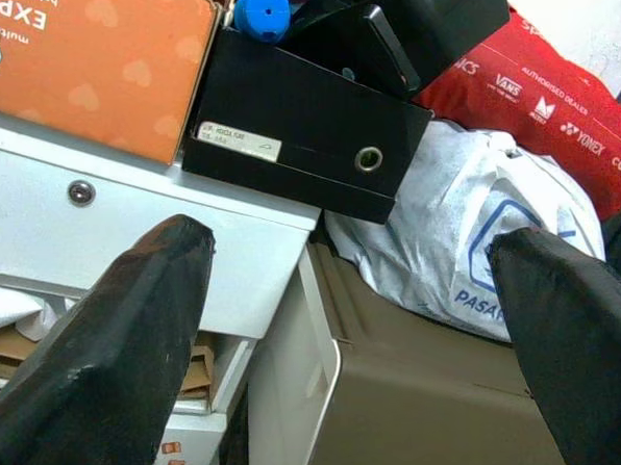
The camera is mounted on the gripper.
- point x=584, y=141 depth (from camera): 0.517m.
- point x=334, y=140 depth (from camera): 0.383m.
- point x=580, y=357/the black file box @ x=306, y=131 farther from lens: The black file box @ x=306, y=131.
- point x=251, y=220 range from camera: 0.421m.
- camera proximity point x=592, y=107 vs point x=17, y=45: Point x=17, y=45.
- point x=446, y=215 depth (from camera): 0.436m.
